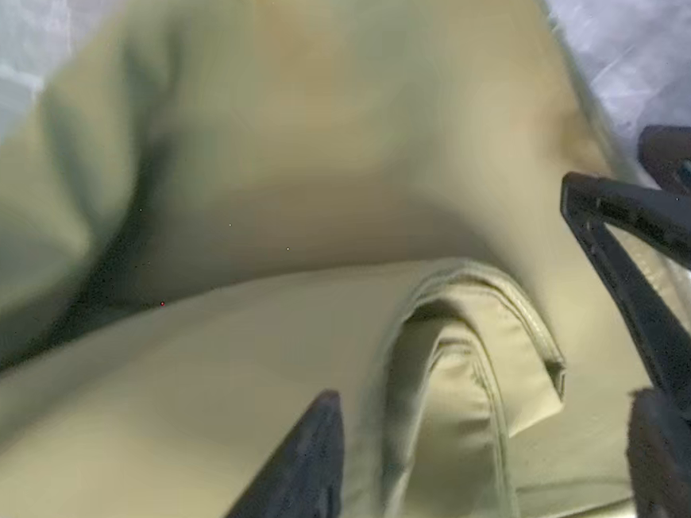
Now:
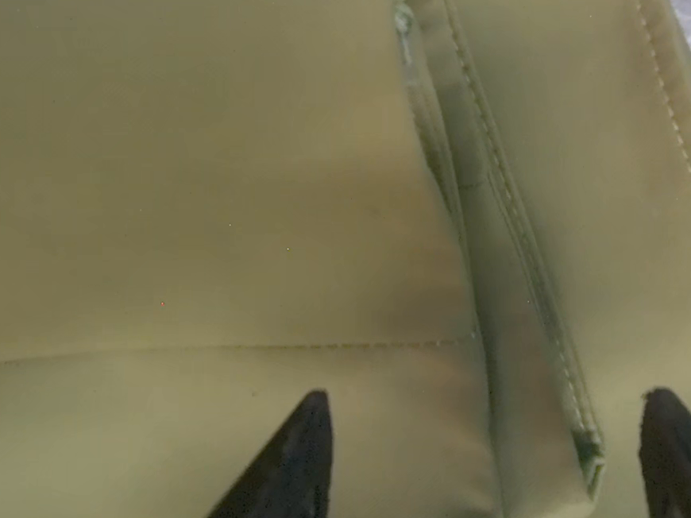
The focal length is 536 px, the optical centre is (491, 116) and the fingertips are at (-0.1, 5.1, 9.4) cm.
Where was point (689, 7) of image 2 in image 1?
[590, 65]
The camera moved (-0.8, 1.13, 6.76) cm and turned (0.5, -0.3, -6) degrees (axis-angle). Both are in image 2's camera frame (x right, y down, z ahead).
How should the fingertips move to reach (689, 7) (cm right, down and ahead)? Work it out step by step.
Match in image 1: (590, 65)
Lens distortion: small
With the camera's turn undone = (590, 65) rotated by (-0.5, 0.3, 6) degrees = (597, 80)
Disparity in x = 597 - 689 = -92 px
Pixels from centre = 597 - 491 = 106 px
Depth = (focal length · move right - pixels from centre · move ahead) / disparity = (536 · (-0.8) - 106 · 6.76) / (-92) = (-428.8 - 716.56) / (-92) = -1145.36 / (-92) = 12.4 cm
Right of the camera = (x - centre x) · depth / focal length = (689 - 491) · 12.4 / 536 = 4.6 cm
Down from the camera = (y - centre y) · depth / focal length = (7 - 116) · 12.4 / 536 = -2.5 cm
From the fingertips = (right, down, depth) - fingertips = (4.6, -2.5, 12.4) - (-0.1, 5.1, 9.4) = (4.7, -7.6, 3.0) cm
Between the fingers? no
